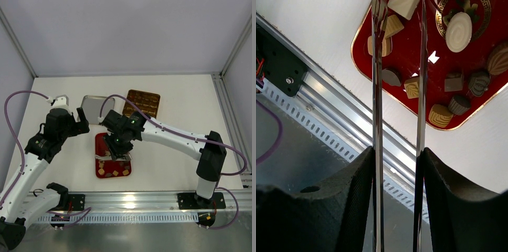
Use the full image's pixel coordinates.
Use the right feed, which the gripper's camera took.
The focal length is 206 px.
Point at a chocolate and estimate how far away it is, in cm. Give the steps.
Location: (459, 31)
Opposite edges: (446, 29), (471, 35)
Apparent size = √((471 − 446)² + (35 − 29)²) = 26 px
Real size ≈ 2.6 cm
Distance from the camera = focal length × real size ÷ apparent size = 206 × 2.6 ÷ 26 = 20.6 cm
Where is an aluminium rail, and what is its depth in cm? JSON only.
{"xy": [339, 105], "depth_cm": 32.5}
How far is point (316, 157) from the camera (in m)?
0.414
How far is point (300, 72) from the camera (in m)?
0.303
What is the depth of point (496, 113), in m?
0.257
